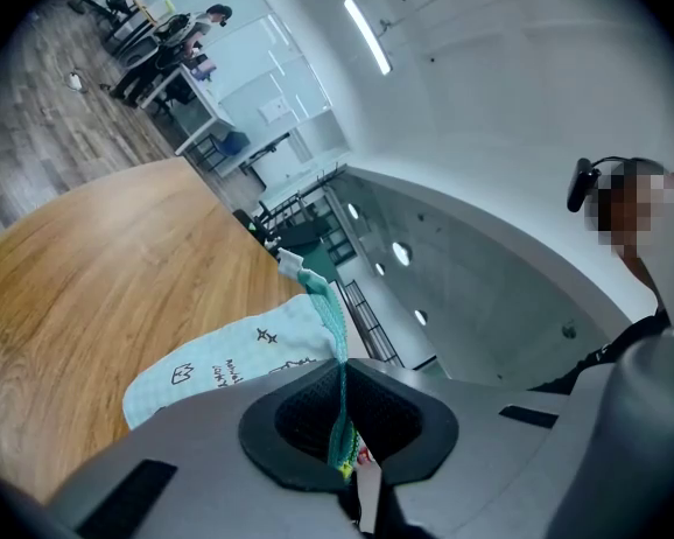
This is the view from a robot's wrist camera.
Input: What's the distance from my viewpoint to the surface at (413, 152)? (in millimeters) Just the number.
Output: 2493
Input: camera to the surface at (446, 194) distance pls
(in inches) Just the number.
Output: 53.9
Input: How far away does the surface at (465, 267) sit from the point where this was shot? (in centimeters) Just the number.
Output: 336.3
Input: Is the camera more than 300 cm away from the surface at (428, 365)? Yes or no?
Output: Yes.
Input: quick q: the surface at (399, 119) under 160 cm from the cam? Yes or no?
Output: No.
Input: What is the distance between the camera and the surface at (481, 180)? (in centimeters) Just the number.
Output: 129.8
